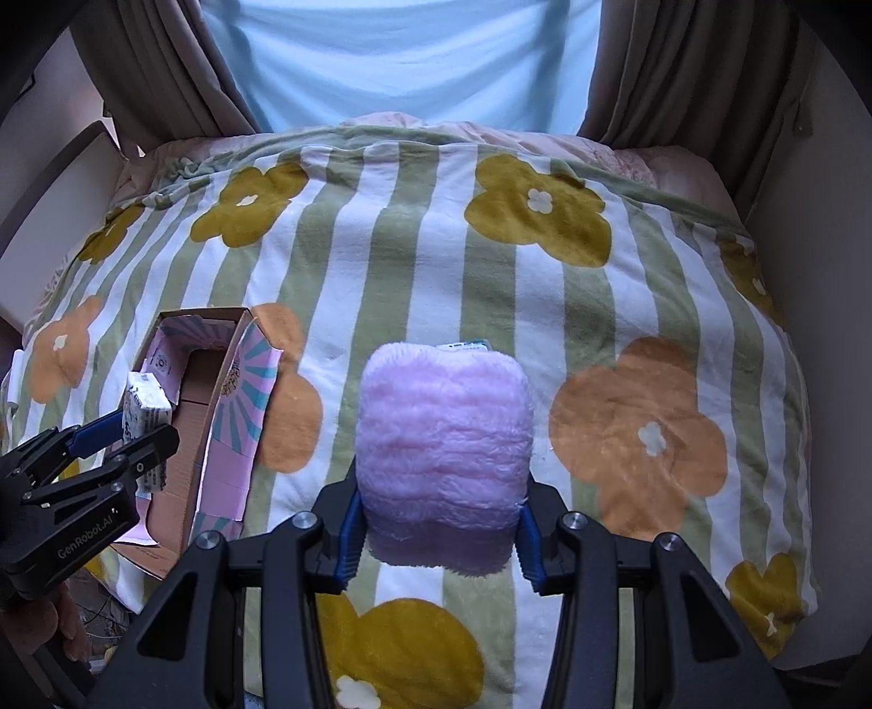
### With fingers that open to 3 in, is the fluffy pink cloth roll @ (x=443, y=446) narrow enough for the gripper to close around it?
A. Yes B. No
A

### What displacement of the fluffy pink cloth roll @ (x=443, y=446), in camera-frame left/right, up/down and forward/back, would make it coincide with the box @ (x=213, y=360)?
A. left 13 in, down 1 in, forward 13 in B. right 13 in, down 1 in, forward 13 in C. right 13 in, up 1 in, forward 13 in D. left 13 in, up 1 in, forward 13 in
D

